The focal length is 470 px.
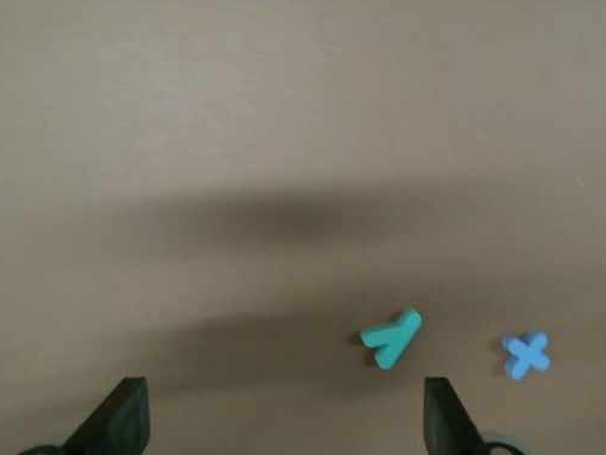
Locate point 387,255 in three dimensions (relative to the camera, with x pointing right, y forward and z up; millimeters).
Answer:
(45, 247, -15)

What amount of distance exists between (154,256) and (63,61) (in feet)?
0.325

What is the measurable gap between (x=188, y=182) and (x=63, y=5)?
0.096 metres

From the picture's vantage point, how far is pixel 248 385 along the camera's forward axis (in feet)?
0.818

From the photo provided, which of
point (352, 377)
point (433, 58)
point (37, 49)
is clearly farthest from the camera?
point (352, 377)

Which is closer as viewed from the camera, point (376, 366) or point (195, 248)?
point (195, 248)

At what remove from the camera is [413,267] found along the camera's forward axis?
0.250m

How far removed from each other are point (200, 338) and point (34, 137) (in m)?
0.124

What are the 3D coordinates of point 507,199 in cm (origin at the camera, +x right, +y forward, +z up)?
(11.1, 25.0, 1.5)

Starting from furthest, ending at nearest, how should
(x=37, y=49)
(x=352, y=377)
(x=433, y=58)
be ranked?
(x=352, y=377) → (x=433, y=58) → (x=37, y=49)

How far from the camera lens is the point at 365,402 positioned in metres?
0.259

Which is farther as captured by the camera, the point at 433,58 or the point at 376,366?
the point at 376,366

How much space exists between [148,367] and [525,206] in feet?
0.712

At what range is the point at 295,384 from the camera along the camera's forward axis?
9.93 inches

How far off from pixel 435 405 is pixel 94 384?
0.179 metres

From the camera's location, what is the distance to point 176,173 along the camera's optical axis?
22.7cm

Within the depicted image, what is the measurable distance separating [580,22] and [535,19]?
2.6 cm

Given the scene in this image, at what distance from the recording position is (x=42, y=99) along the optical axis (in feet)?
0.702

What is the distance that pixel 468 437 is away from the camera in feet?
0.379

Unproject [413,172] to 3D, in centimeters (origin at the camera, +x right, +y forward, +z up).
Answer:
(5.8, 24.1, 2.9)

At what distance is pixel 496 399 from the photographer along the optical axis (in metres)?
0.269

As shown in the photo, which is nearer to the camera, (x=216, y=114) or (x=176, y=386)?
(x=216, y=114)

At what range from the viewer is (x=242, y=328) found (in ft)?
0.799
